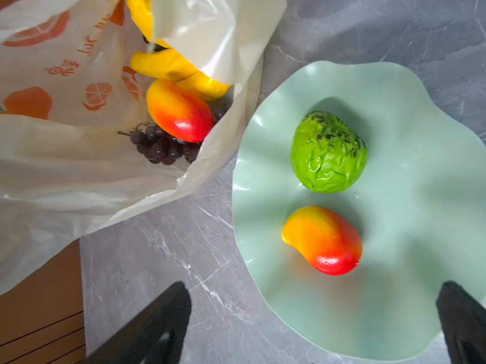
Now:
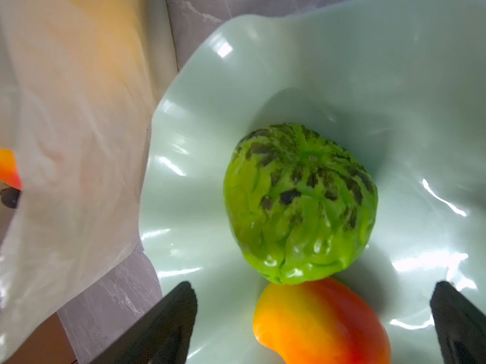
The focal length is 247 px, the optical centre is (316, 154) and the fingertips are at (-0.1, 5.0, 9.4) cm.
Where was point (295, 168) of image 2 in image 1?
[332, 128]
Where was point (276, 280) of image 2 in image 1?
[311, 183]
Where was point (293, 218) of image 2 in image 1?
[329, 145]
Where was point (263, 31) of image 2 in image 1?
[331, 68]
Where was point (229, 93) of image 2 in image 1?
[305, 92]
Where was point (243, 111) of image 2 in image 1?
[308, 102]
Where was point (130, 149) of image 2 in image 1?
[238, 113]
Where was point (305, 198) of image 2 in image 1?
[336, 138]
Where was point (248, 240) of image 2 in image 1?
[305, 154]
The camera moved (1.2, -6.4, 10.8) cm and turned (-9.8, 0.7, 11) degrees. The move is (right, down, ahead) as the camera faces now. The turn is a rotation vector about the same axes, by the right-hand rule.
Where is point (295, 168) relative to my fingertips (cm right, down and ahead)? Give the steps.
Same point in image 1: (332, 128)
Lens distortion: small
Corrected for the turn = (332, 128) rotated by (9.8, -0.7, -11) degrees = (320, 82)
Parallax in y = 82 - 168 = -86 px
Pixels from centre = 82 - 154 = -72 px
Depth = (focal length × move down - pixels from centre × move ahead) / parallax = (247 × (-6.4) - (-72) × 10.8) / (-86) = (-1580.8 - (-777.6)) / (-86) = -803.2 / (-86) = 9.3 cm
Right of the camera = (x - centre x) × depth / focal length = (295 - 316) × 9.3 / 247 = -0.8 cm
Down from the camera = (y - centre y) × depth / focal length = (168 - 154) × 9.3 / 247 = 0.5 cm
Offset = (right, down, depth) - fingertips = (-0.8, 0.5, 9.3) - (-0.1, 5.0, 9.4) = (-0.7, -4.5, -0.1) cm
Would closing now pinch that exact spot? no
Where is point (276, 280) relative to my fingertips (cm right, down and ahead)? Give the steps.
Same point in image 1: (311, 183)
Lens distortion: small
Corrected for the turn = (311, 183) rotated by (9.8, -0.7, -11) degrees = (310, 142)
Parallax in y = 142 - 280 = -138 px
Pixels from centre = 142 - 154 = -12 px
Depth = (focal length × move down - pixels from centre × move ahead) / parallax = (247 × (-6.4) - (-12) × 10.8) / (-138) = (-1580.8 - (-129.6)) / (-138) = -1451.2 / (-138) = 10.5 cm
Right of the camera ≈ -1.7 cm
Down from the camera ≈ 5.0 cm
Offset = (right, down, depth) - fingertips = (-1.7, 5.0, 10.5) - (-0.1, 5.0, 9.4) = (-1.6, 0.0, 1.1) cm
Would closing now pinch that exact spot? maybe
